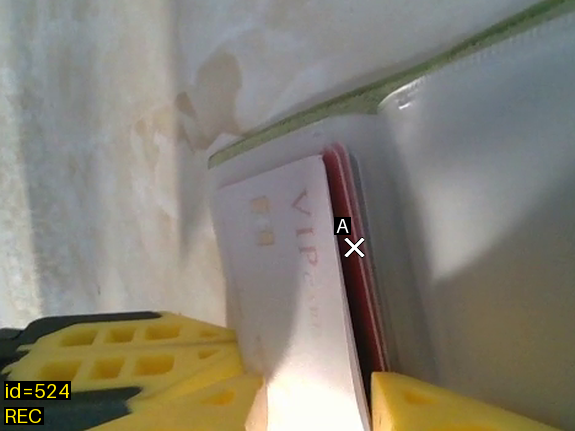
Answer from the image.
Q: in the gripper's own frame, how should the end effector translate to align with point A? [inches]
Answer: Right by 0.3 inches and up by 1.0 inches
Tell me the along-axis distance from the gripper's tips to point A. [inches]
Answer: 0.5 inches
